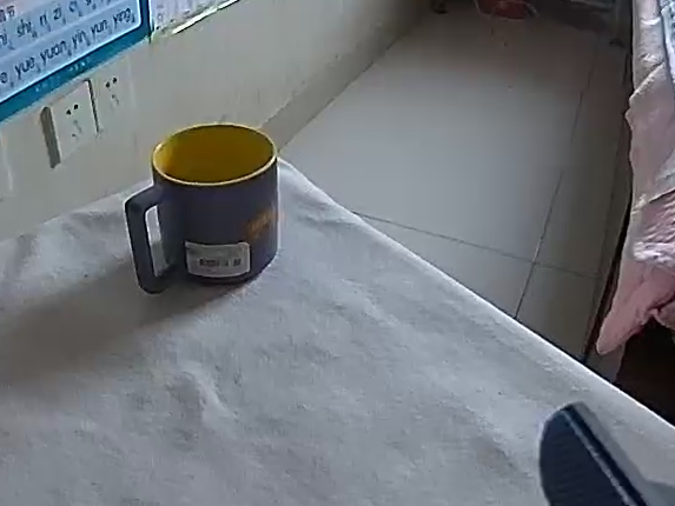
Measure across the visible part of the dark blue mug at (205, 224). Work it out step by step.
Real span ≈ 11.0 cm
Edges: (195, 127), (212, 283)
Apparent span = √((212 - 195)² + (283 - 127)²) = 157 px
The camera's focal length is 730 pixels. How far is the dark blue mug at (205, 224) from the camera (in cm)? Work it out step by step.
Depth = focal length × real span / apparent span = 730 × 11.0 / 157 = 51.1 cm
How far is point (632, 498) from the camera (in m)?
0.080
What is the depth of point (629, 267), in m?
0.574
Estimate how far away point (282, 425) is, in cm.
39.1
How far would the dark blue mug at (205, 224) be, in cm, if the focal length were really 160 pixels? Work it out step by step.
Depth = focal length × real span / apparent span = 160 × 11.0 / 157 = 11.2 cm
